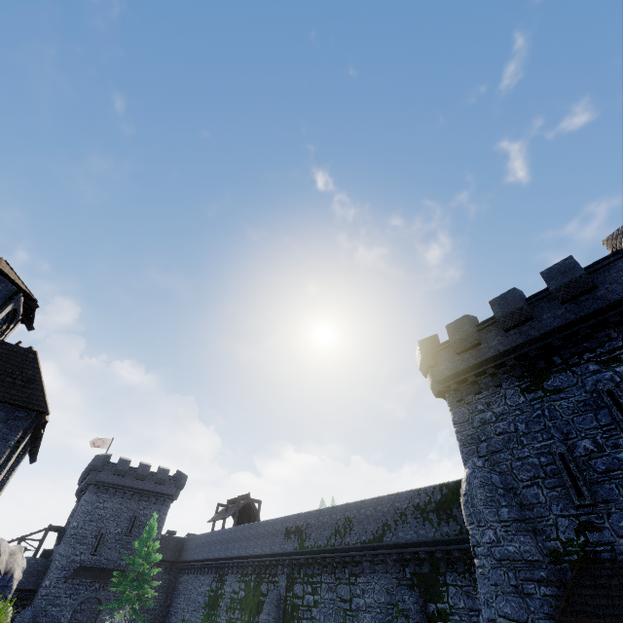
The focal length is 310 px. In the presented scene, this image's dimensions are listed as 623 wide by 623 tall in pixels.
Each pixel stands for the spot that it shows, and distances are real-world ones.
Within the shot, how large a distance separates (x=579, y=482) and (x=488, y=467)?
3179 mm

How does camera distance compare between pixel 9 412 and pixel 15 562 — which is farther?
pixel 15 562

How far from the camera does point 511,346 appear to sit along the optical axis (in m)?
14.5

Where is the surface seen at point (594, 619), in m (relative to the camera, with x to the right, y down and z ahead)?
(7.91, 8.62, 8.71)

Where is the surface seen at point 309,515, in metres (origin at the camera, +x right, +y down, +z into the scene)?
(-0.19, 16.20, 24.75)

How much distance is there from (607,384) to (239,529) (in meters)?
33.7

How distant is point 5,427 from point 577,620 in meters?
20.4

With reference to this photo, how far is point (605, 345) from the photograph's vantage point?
1207cm

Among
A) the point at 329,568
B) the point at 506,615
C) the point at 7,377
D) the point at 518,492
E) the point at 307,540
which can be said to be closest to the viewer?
the point at 506,615

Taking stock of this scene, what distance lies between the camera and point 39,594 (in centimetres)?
3091

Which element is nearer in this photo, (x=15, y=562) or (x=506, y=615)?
(x=506, y=615)

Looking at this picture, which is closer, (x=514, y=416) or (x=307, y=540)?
(x=514, y=416)

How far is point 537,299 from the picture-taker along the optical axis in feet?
47.3

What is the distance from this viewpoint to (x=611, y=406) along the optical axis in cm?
1105

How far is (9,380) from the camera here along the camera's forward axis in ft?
43.2

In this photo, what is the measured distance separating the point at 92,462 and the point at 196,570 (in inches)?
705

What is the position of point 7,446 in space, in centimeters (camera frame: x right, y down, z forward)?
(-1174, 520, 1202)

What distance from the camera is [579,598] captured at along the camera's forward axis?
30.5 ft

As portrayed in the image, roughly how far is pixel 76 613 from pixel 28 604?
7030 millimetres

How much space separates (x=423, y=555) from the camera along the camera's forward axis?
16625 millimetres

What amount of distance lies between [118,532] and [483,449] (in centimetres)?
4282

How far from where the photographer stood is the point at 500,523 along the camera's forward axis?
466 inches

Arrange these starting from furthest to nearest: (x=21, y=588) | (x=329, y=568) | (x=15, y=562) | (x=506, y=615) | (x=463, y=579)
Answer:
1. (x=21, y=588)
2. (x=329, y=568)
3. (x=15, y=562)
4. (x=463, y=579)
5. (x=506, y=615)
